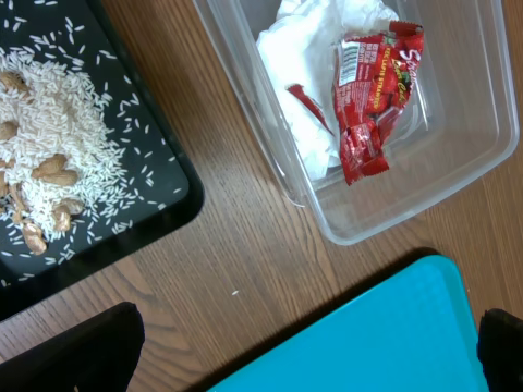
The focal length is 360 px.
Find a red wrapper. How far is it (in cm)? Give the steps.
Position in the image: (371, 98)
Endpoints: (347, 182), (385, 32)
Apparent span = √((385 - 347)² + (182 - 32)²) = 155 px
True span ≈ 12.3 cm
Depth = focal length · true span / apparent span = 360 · 12.3 / 155 = 28.6 cm
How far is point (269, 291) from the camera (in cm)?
35.4
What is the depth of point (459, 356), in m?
0.475
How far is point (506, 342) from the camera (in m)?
0.083
